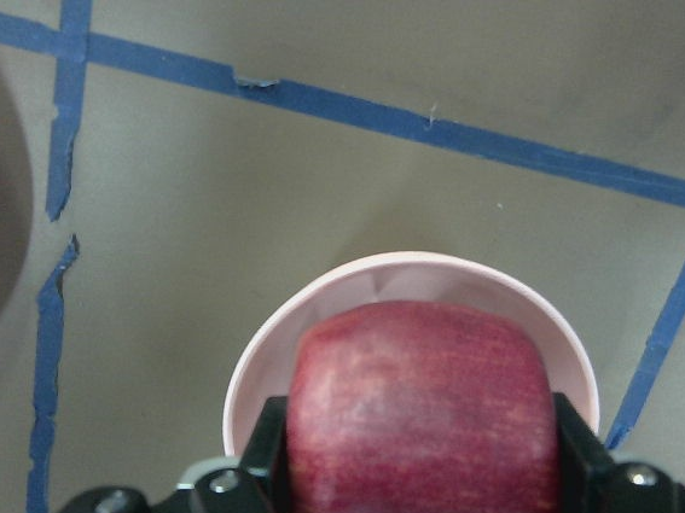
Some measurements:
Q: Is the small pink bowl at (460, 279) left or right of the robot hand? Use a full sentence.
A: The small pink bowl at (460, 279) lies to the gripper's right.
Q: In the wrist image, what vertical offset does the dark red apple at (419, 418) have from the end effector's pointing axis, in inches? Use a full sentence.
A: The gripper's vertical error to the dark red apple at (419, 418), expressed in its own frame, is 0.6 inches up.
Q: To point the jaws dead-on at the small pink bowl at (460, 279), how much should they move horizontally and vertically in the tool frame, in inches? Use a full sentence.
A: The sideways and vertical offset from the gripper's axis to the small pink bowl at (460, 279) is 0.8 inches right and 1.2 inches up.
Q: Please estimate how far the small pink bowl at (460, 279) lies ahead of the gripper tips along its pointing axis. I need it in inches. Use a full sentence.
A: Only counting the approach direction, the small pink bowl at (460, 279) is forward of the fingertip plane by 2.3 inches.
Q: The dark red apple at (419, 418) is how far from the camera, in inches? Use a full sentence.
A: The dark red apple at (419, 418) sits 4.9 inches from the camera.
